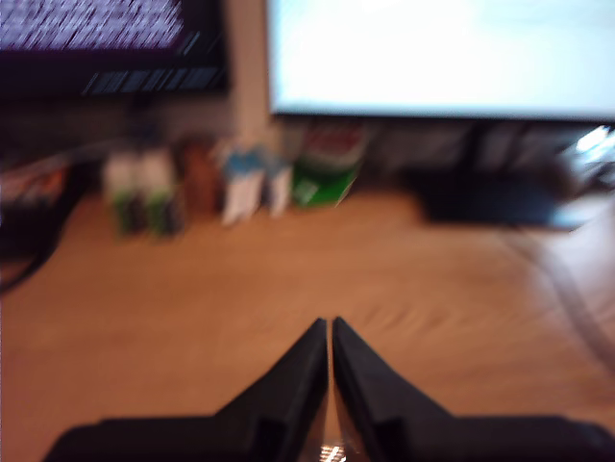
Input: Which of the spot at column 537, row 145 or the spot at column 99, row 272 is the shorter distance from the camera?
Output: That would be the spot at column 99, row 272.
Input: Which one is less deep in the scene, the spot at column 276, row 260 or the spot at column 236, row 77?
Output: The spot at column 276, row 260 sits closer.
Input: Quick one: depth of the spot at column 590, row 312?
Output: Its depth is about 373 mm.
